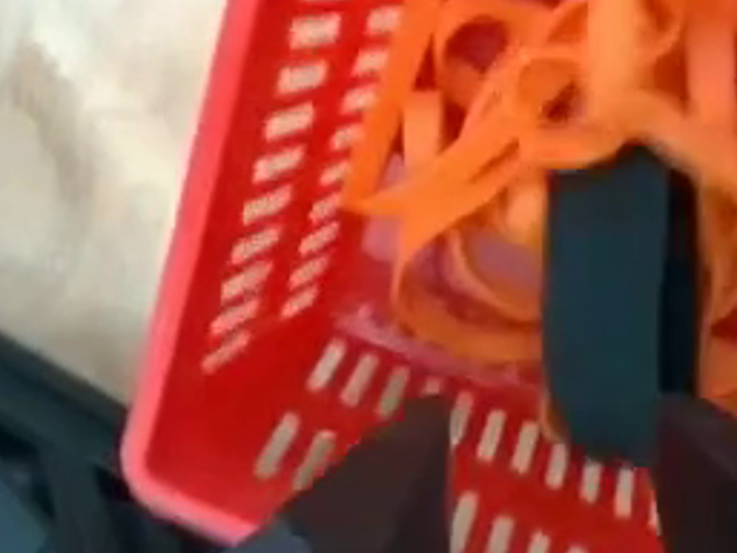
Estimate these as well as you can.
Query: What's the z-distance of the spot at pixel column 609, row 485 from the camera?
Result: Roughly 17.7 centimetres.
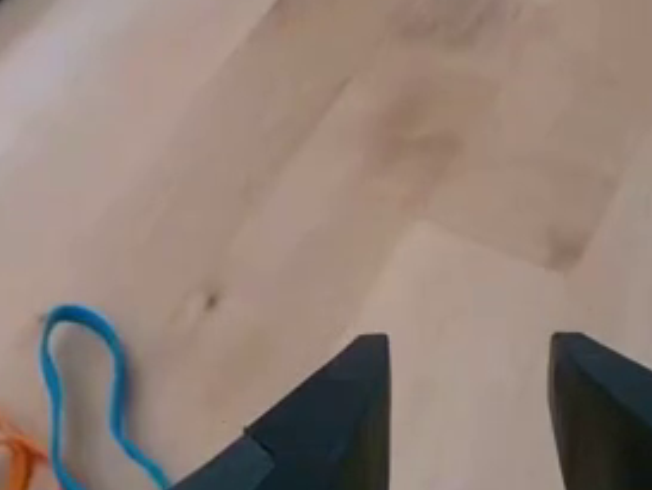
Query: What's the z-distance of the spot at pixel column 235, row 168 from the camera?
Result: Roughly 24.8 centimetres.
